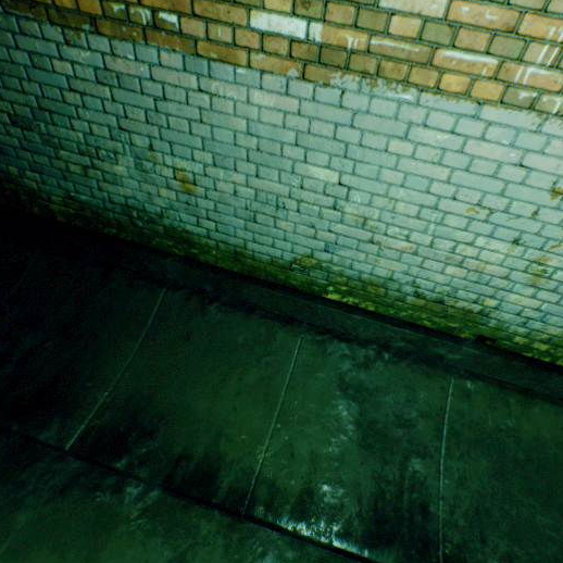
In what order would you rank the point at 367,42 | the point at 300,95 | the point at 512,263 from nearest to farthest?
the point at 367,42 → the point at 300,95 → the point at 512,263

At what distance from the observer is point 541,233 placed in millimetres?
1975

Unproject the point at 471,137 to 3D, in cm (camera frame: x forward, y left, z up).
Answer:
(177, -102, 77)

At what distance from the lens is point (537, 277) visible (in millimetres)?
2167

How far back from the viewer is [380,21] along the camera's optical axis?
5.15ft

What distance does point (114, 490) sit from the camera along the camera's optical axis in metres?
2.43

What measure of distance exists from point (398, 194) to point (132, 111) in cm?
182

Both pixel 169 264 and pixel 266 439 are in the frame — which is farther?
pixel 169 264

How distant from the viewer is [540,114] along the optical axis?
160 cm

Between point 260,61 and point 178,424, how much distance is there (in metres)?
2.44

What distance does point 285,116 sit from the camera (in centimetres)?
203

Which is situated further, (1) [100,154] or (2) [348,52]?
(1) [100,154]

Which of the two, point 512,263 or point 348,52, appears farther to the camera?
point 512,263

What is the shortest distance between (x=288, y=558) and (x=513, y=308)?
87.5 inches

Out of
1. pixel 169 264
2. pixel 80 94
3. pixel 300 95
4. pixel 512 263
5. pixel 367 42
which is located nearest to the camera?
pixel 367 42

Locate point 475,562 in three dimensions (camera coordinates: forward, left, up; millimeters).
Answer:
(2137, -1214, -1745)

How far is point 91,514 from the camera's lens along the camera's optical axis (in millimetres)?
2326

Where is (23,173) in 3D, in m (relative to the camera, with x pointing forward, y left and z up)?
(3.05, 2.14, 0.91)

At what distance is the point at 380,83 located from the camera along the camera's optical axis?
5.72ft

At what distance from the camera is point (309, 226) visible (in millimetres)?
2482

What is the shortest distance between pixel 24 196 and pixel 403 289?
3.36 meters

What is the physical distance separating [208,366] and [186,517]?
989 mm

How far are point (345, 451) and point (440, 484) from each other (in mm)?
694
